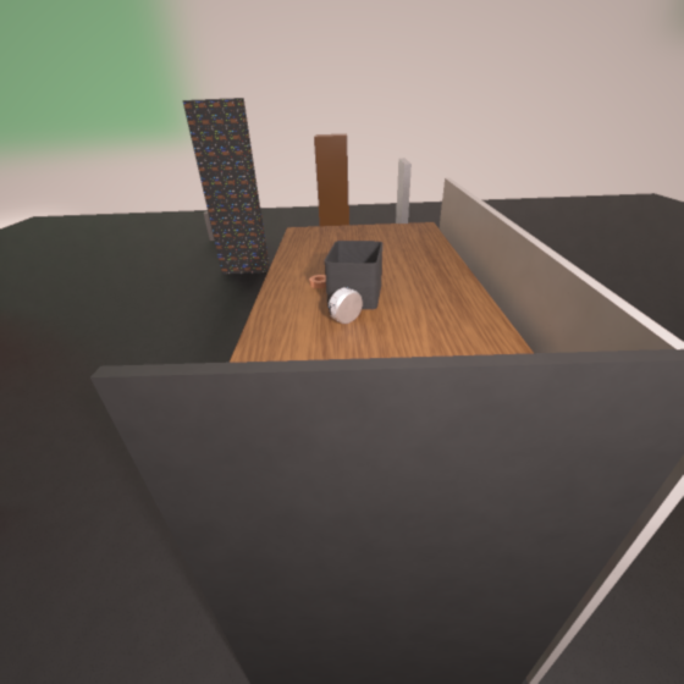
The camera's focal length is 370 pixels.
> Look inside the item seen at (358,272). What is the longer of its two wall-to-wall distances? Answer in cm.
roughly 17 cm
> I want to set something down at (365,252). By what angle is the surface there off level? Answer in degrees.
roughly 90°
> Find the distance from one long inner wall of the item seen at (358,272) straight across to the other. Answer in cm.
roughly 13 cm
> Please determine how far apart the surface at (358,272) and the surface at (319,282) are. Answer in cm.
roughly 20 cm
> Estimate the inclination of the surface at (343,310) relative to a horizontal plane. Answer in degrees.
roughly 90°
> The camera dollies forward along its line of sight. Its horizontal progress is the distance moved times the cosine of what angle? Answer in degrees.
roughly 33°
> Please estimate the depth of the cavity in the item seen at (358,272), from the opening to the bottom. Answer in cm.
roughly 12 cm
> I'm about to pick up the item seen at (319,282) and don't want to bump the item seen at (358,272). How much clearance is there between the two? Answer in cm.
roughly 2 cm
